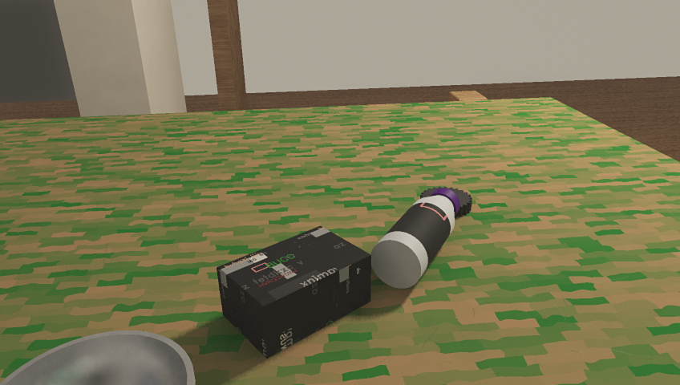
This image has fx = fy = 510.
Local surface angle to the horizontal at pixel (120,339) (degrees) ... 87
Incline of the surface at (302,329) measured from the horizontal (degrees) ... 90
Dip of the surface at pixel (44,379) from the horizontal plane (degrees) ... 70
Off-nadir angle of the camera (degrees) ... 66
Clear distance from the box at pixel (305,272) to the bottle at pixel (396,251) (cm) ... 2
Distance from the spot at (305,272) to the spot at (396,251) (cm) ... 8
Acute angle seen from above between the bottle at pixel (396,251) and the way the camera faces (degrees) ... 29
